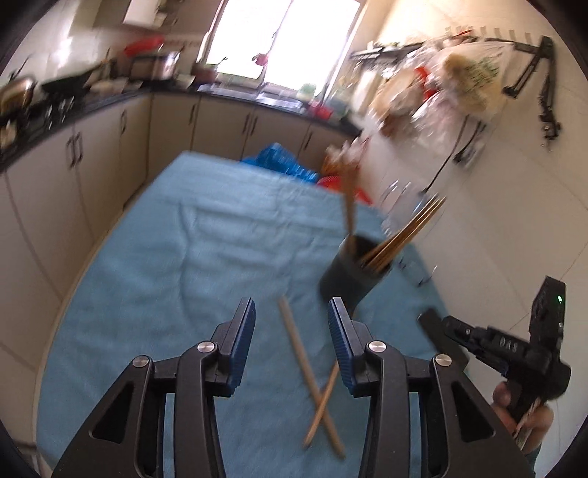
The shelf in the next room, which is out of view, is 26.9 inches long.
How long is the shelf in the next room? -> 26.9 inches
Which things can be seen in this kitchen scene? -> Blue-covered table, sticks, dark holder, cabinets, countertop, pots, plastic bags, window
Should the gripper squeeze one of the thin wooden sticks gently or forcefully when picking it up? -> Gently
Under 10cm from the camera, the dark round holder at pixel (352, 271)? (yes/no) -> No
Which is the more faraway one, the surface at (343, 406) or the blue-clothed table at pixel (183, 264)? -> The blue-clothed table at pixel (183, 264)
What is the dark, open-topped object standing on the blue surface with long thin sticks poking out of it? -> It is a dark holder for sticks or utensils.
